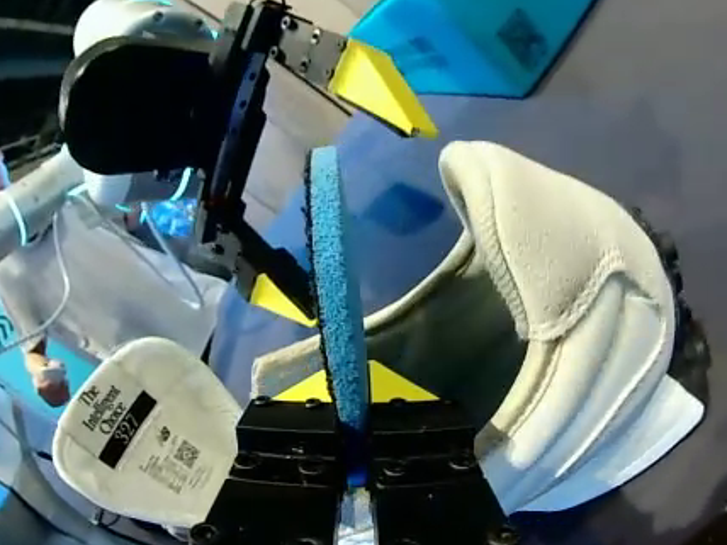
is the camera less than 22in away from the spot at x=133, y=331 No.
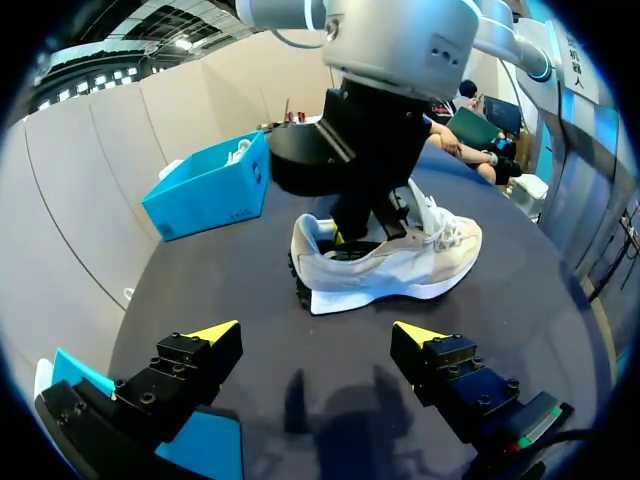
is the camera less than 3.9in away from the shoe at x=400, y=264 No.
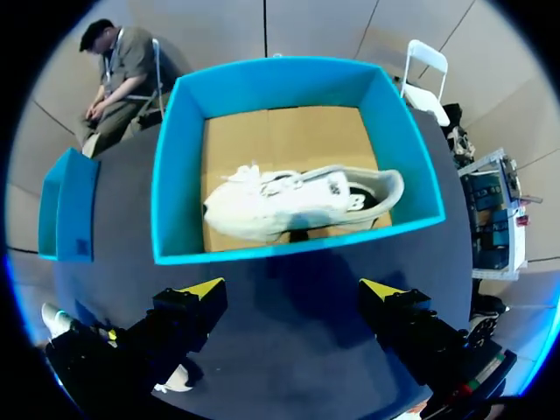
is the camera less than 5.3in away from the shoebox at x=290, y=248 No.
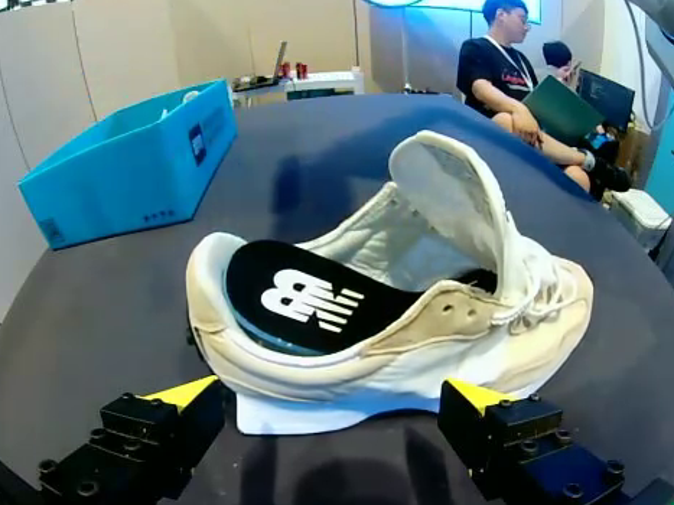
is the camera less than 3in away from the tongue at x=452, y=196 No.
